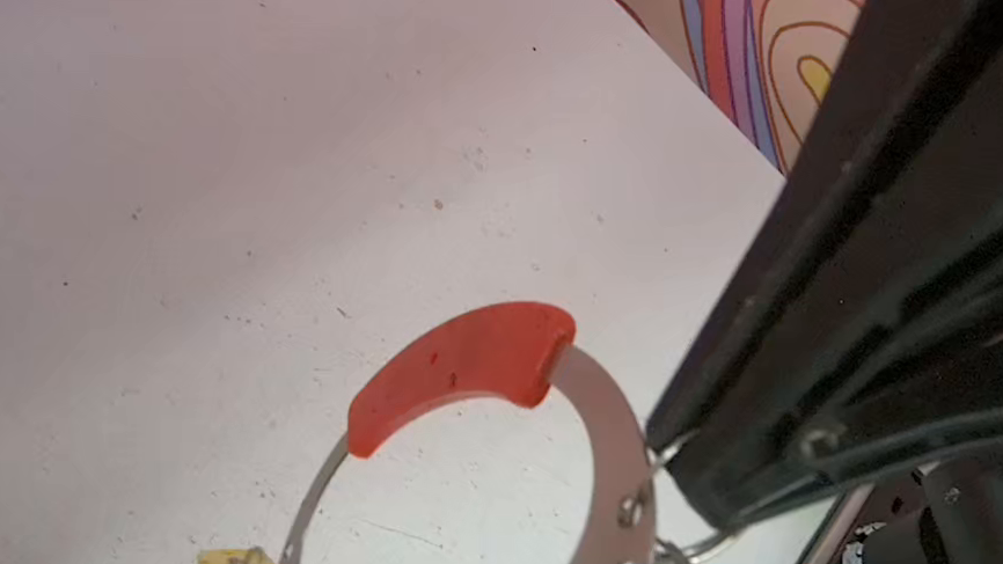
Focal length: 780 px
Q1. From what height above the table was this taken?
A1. About 0.392 m.

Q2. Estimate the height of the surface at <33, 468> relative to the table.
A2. About 0.000 m.

